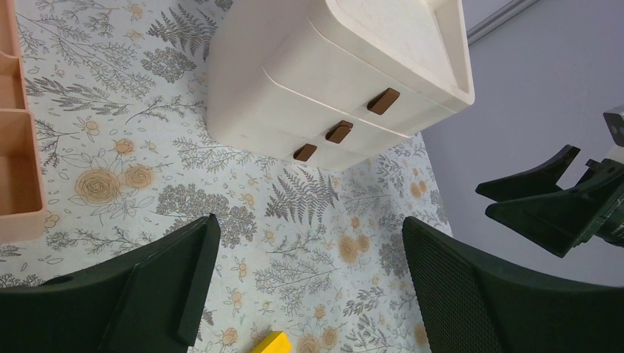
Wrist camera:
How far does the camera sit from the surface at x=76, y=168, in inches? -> 12.8
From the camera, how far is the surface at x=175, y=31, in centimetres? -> 46.1
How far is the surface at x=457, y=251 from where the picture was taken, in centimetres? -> 9.7
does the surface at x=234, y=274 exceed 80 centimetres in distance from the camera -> No.
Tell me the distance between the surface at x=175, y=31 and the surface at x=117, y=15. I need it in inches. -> 2.9
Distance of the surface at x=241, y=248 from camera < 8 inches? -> No.
